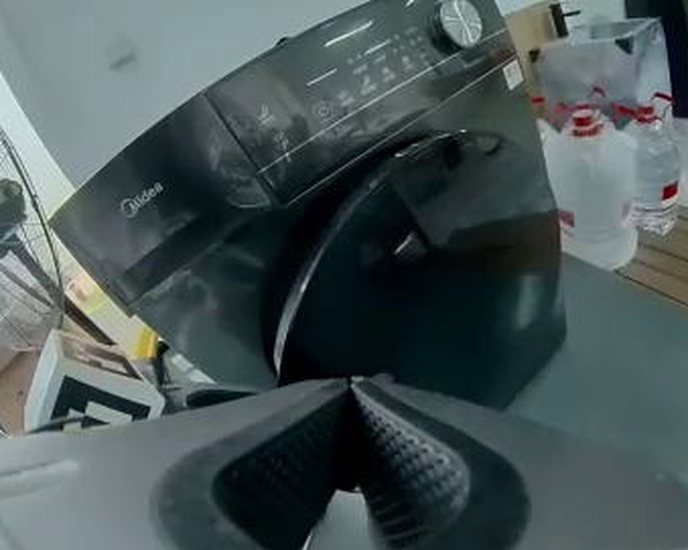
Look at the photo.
> how much further back is pixel 455,82 compared to the black washing machine at 295,112
If it isn't there, say "can't see it".
roughly 4.1 cm
